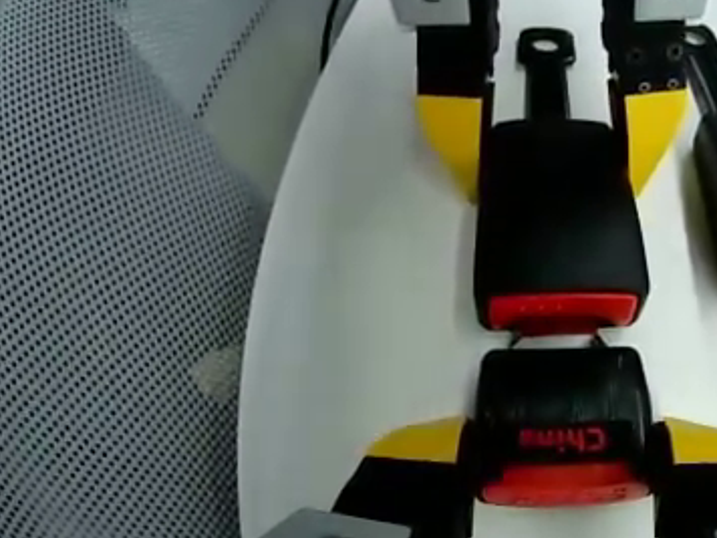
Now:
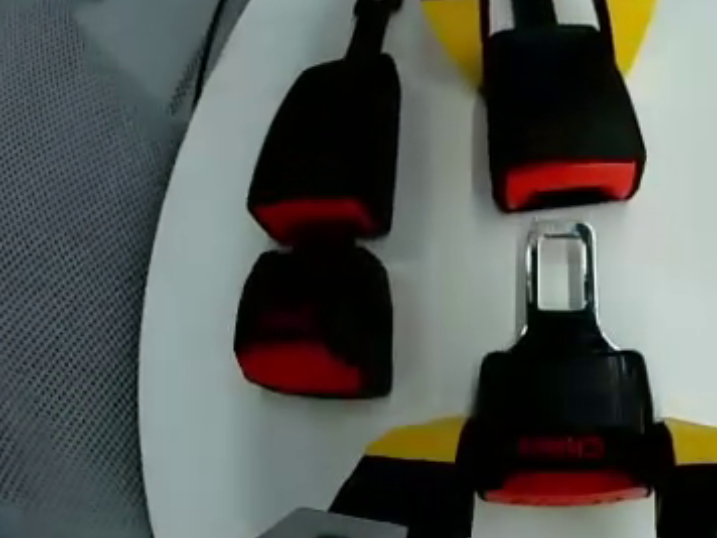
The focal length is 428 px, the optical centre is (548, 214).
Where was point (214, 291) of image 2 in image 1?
[361, 386]
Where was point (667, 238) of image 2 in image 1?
out of view
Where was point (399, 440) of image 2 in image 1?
on the gripper
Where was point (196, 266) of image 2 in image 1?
[326, 352]
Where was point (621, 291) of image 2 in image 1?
out of view
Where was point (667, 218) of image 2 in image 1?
out of view
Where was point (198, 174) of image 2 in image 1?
[311, 232]
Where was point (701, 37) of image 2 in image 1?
out of view
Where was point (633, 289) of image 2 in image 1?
out of view
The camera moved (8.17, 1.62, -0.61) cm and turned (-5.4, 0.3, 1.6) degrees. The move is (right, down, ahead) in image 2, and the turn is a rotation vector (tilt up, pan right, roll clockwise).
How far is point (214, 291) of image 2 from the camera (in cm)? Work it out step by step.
Same point in image 1: (361, 386)
Lens distortion: too large to triangulate
Depth by eye: about 14.4 cm
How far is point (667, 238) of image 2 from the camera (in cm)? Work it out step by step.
Same point in image 1: out of view, so can't triangulate
Depth by eye: about 15.6 cm
